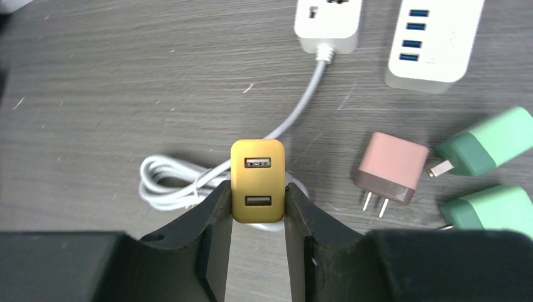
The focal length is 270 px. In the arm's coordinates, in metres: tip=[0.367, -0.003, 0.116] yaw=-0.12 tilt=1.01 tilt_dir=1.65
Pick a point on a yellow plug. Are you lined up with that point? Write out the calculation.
Yellow plug: pixel (258, 154)
Going straight down, the gripper lands at: (257, 187)
Error right in the image ≈ 0.007 m
Error up in the image ≈ 0.016 m
Image right, in the arm's axes = (cos(yaw), sin(yaw)) = (cos(-0.12), sin(-0.12)) = (0.993, -0.120)
Image up, in the arm's axes = (-sin(yaw), cos(yaw)) = (0.120, 0.993)
Move = error right × image right + error up × image up = 0.007 × (0.993, -0.120) + 0.016 × (0.120, 0.993) = (0.009, 0.015) m
New position = tip + move = (0.367, -0.003) + (0.009, 0.015) = (0.376, 0.012) m
Length of the move = √(0.009² + 0.015²) = 0.017 m
Lined up (within 0.02 m)? 0.017 < 0.02, so yes
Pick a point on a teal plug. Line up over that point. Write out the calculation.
Teal plug: pixel (491, 143)
Going straight down, the gripper lands at: (257, 187)
Error right in the image ≈ 0.132 m
Error up in the image ≈ 0.025 m
Image right, in the arm's axes = (cos(yaw), sin(yaw)) = (cos(-0.12), sin(-0.12)) = (0.993, -0.120)
Image up, in the arm's axes = (-sin(yaw), cos(yaw)) = (0.120, 0.993)
Move = error right × image right + error up × image up = 0.132 × (0.993, -0.120) + 0.025 × (0.120, 0.993) = (0.134, 0.009) m
New position = tip + move = (0.367, -0.003) + (0.134, 0.009) = (0.501, 0.006) m
Length of the move = √(0.134² + 0.009²) = 0.134 m
Lined up already (within 0.02 m)? 0.134 ≥ 0.02, so no
